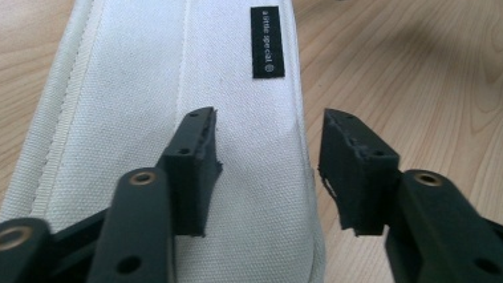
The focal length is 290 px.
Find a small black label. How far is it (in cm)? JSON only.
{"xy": [266, 16], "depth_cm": 14.6}
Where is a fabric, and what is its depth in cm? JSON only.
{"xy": [154, 61], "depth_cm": 13.6}
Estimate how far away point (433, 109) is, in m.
0.21
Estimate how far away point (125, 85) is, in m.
0.12
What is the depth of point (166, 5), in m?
0.16
